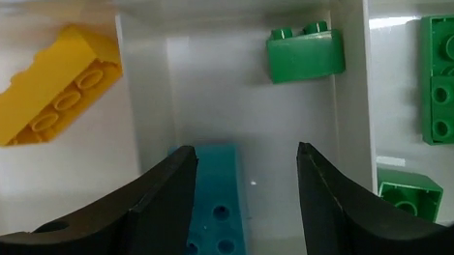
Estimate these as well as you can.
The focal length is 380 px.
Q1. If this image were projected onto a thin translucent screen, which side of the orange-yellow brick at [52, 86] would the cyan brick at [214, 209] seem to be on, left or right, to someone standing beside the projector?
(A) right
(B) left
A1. (A) right

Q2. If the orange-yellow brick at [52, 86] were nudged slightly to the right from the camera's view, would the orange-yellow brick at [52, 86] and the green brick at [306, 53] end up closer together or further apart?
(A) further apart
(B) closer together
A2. (B) closer together

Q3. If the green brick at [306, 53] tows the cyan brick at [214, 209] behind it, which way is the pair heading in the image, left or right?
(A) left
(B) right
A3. (B) right

